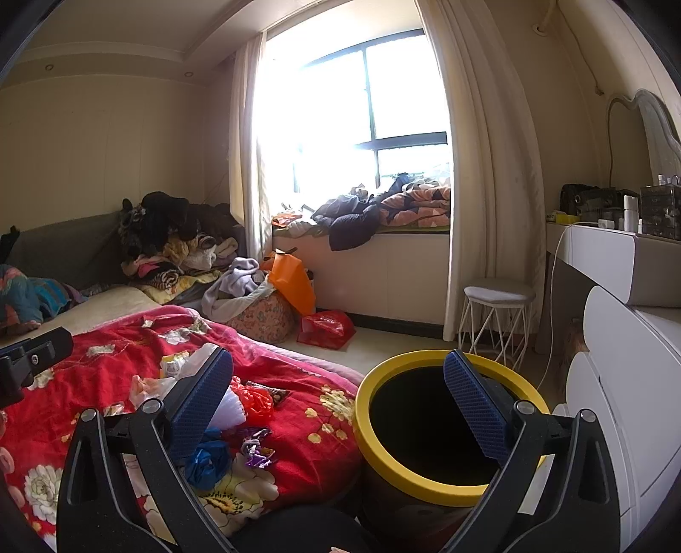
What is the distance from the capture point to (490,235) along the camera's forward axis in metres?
1.162

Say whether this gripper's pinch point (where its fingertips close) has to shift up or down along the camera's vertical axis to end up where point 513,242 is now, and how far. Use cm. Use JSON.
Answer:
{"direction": "up", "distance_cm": 22.3}

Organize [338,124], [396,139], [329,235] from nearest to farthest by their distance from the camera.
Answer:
[329,235] < [396,139] < [338,124]

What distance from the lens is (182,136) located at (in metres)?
2.186

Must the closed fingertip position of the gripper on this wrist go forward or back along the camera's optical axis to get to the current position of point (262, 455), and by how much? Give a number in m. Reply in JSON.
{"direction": "forward", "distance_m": 0.109}

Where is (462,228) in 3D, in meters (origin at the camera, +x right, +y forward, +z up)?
(0.583, 1.129, 0.243)

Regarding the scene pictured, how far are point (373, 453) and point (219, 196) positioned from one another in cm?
271.0

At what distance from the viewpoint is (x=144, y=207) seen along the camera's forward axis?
1500mm

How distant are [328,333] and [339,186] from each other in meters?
1.448

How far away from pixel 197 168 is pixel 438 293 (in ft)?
8.874

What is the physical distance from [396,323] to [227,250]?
1374 mm

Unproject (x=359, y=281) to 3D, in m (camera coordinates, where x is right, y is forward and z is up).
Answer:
(0.135, 1.748, -0.014)

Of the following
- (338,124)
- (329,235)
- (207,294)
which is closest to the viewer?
(207,294)

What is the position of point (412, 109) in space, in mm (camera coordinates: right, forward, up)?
(660, 1923, 1532)

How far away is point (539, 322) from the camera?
1.101 meters

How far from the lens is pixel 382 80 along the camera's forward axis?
6.408ft

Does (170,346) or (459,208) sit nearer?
(170,346)

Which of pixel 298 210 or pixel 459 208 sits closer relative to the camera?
pixel 459 208

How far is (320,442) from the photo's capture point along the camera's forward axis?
28.5 cm

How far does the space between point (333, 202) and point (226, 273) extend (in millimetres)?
897

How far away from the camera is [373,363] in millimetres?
1375

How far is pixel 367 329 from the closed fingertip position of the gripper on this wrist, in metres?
1.713

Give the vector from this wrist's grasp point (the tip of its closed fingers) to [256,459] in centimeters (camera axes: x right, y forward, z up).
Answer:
(-8.8, 8.7, -15.2)

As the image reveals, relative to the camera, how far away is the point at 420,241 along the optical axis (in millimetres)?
1469

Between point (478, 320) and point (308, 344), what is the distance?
1.039 meters

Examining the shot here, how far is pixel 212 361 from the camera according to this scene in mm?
97

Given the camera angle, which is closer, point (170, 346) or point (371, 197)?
point (170, 346)
